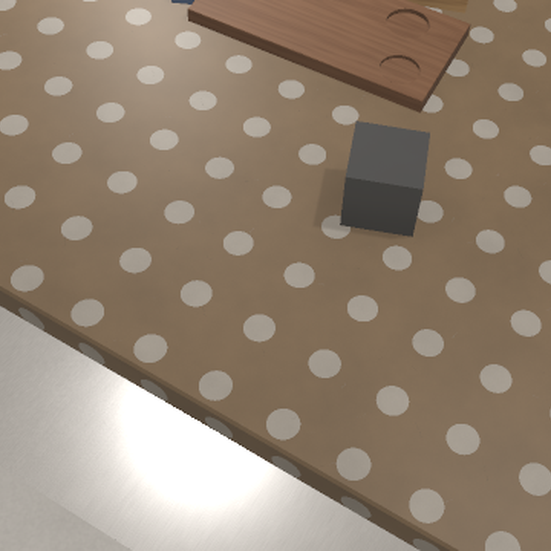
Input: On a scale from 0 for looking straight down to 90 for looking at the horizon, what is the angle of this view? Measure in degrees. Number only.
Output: 34
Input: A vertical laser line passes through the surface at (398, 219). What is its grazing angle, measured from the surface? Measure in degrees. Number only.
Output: 0
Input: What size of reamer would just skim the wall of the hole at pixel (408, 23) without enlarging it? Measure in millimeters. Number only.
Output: 38
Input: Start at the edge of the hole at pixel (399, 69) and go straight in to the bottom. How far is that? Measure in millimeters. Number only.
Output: 3
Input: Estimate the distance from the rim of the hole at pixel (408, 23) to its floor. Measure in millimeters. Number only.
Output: 4
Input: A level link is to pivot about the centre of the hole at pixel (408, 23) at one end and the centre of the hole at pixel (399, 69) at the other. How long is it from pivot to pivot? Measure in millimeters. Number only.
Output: 58
